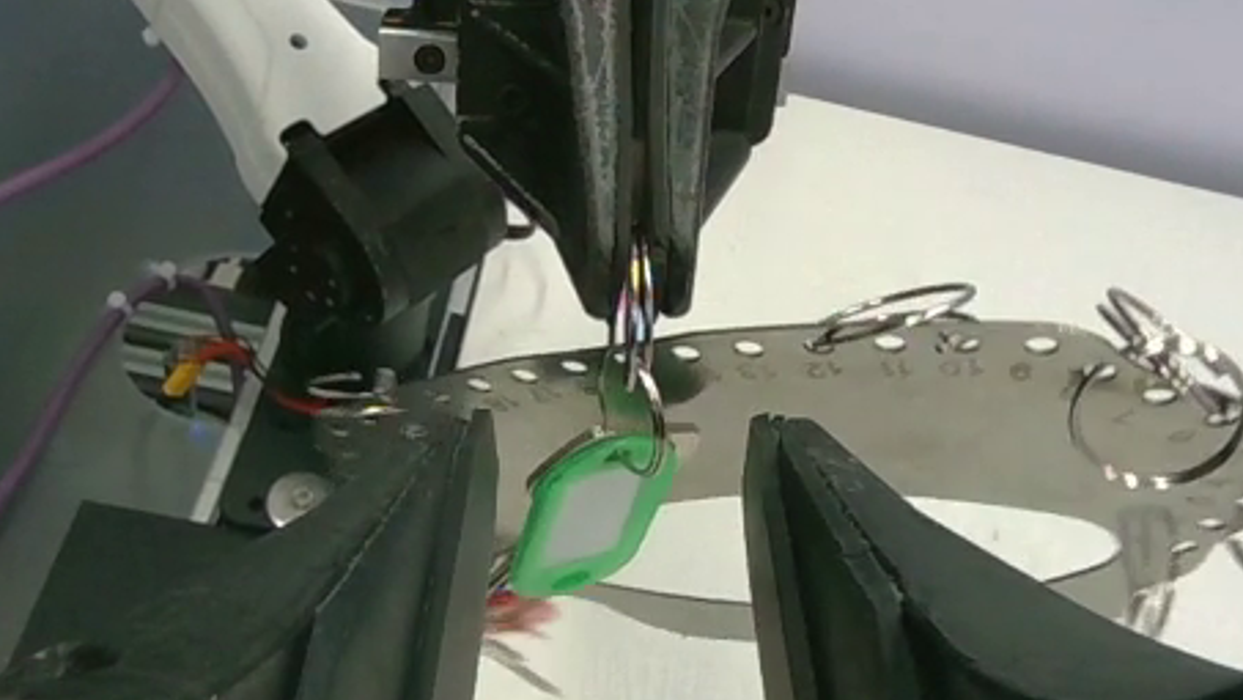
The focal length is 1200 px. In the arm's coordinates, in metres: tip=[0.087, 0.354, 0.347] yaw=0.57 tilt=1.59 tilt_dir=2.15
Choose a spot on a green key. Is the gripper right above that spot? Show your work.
Green key: at (596, 492)
Where the gripper would land: (580, 557)
Error right in the image ≈ 0.002 m
Error up in the image ≈ 0.006 m
Image right, in the arm's axes = (cos(yaw), sin(yaw)) = (cos(0.57), sin(0.57)) = (0.842, 0.540)
Image up, in the arm's axes = (-sin(yaw), cos(yaw)) = (-0.540, 0.842)
Move = error right · image right + error up · image up = 0.002 · (0.842, 0.540) + 0.006 · (-0.540, 0.842) = (-0.002, 0.006) m
Target = tip + move = (0.087, 0.354) + (-0.002, 0.006) = (0.085, 0.360) m
Length of the move = √((-0.002)² + 0.006²) = 0.006 m
Lined up (within 0.02 m)? 0.006 < 0.02, so yes
